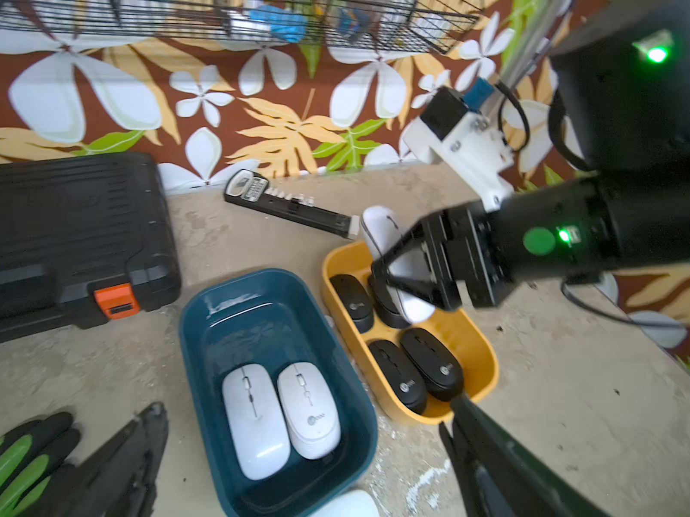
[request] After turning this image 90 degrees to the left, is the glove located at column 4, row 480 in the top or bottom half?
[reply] Bottom
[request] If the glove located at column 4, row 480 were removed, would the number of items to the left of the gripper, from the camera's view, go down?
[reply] Yes
